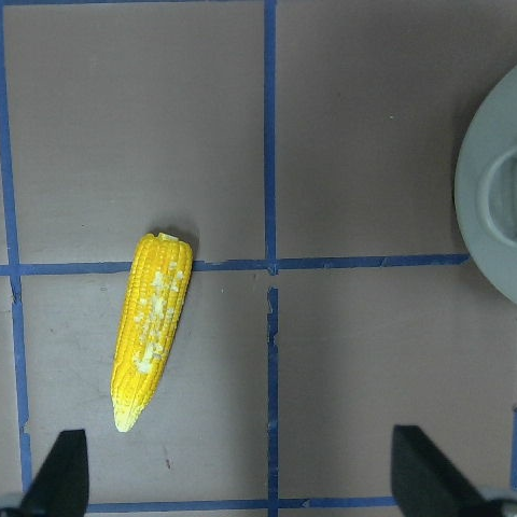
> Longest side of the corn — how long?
18.4 centimeters
